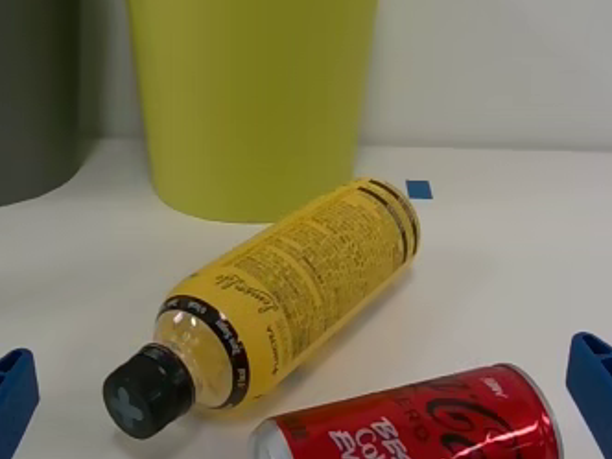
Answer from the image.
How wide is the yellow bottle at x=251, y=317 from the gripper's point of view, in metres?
0.060
